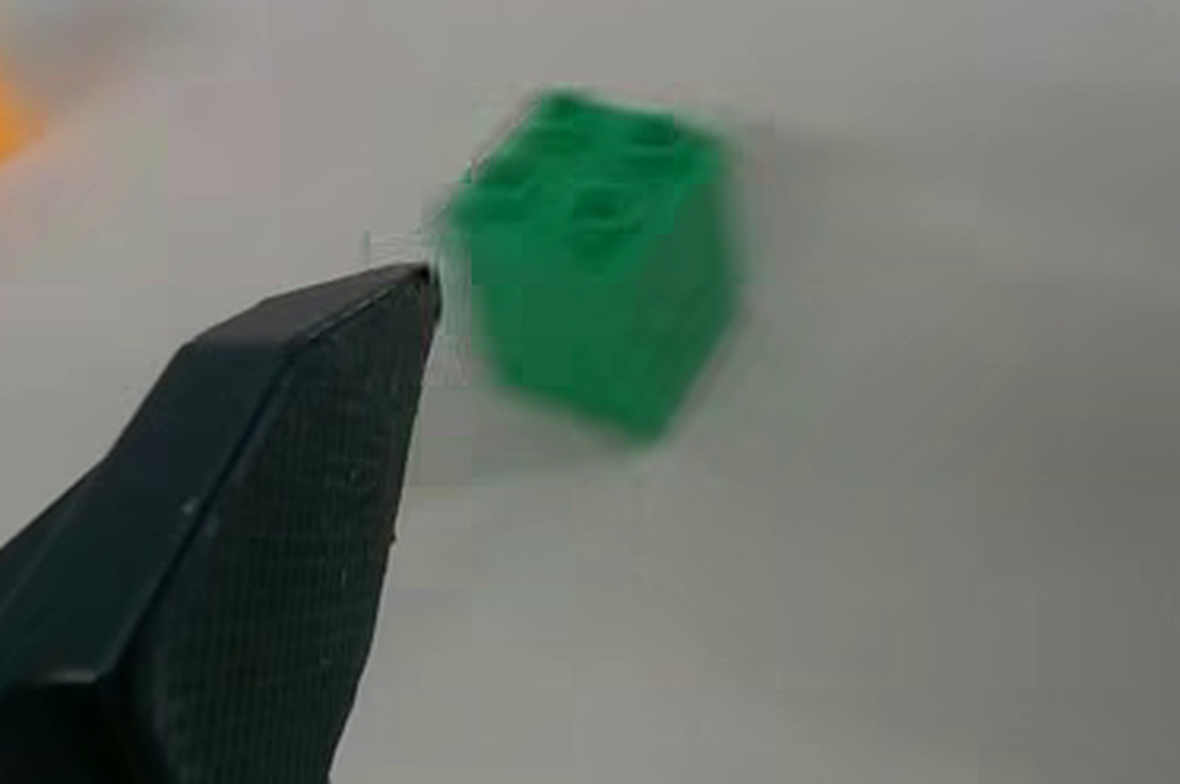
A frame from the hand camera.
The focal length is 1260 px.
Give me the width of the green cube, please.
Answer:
Roughly 4.8 cm.
